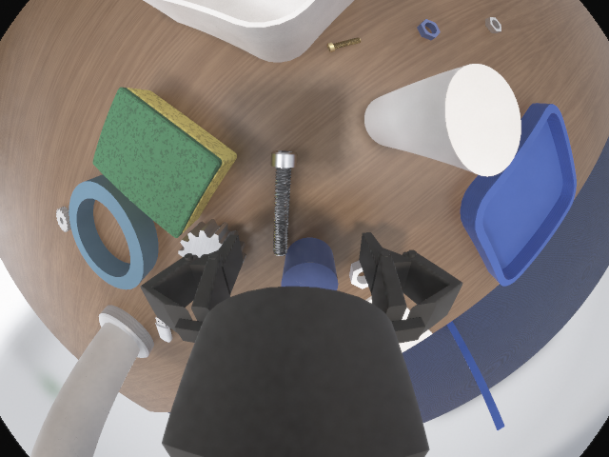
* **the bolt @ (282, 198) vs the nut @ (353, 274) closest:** bolt
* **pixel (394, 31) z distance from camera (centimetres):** 9.4
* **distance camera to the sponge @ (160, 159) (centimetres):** 10.0
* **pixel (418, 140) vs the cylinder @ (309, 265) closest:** pixel (418, 140)
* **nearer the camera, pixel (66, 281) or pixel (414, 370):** pixel (66, 281)
